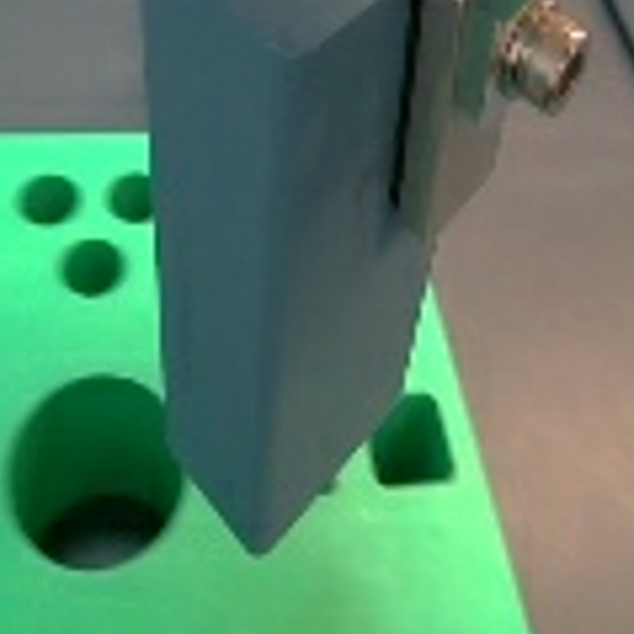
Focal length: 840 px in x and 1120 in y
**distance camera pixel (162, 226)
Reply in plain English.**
From the viewpoint of this photo, pixel (162, 226) is 5.4 in away.

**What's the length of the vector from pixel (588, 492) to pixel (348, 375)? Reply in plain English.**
Going straight from pixel (588, 492) to pixel (348, 375) covers 8.1 in.

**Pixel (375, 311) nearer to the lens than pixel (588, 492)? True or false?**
True

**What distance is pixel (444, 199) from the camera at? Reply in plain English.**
The range from the camera to pixel (444, 199) is 5.1 in.

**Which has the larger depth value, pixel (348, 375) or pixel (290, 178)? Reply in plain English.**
Between pixel (348, 375) and pixel (290, 178), the more distant from the lens is pixel (348, 375).

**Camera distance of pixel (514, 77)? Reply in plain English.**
Measured from the camera, pixel (514, 77) is 4.4 in away.

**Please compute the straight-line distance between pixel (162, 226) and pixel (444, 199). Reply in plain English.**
Between pixel (162, 226) and pixel (444, 199), the distance is 1.8 in.

